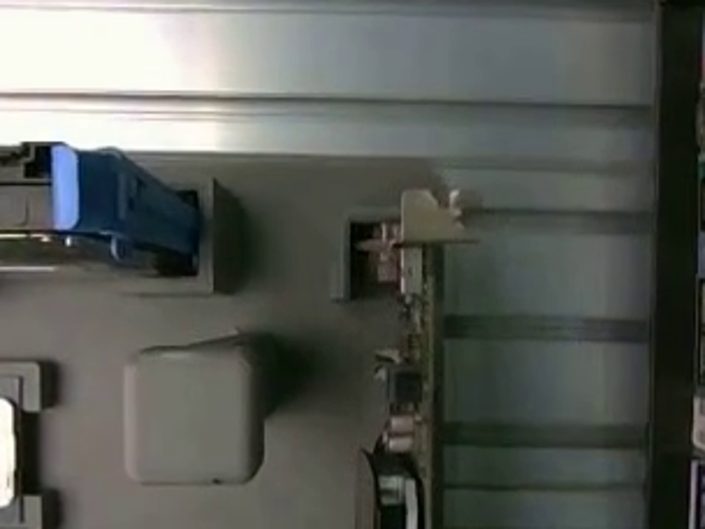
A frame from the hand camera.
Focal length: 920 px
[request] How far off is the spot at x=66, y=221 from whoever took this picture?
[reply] 17.7 centimetres
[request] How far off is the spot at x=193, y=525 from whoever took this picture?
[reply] 33.1 centimetres
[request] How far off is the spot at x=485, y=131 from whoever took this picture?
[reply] 34.2 centimetres
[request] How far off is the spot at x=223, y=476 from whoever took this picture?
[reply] 19.3 centimetres
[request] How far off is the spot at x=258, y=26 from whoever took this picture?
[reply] 34.4 centimetres
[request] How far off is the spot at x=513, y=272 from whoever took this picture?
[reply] 34.0 centimetres
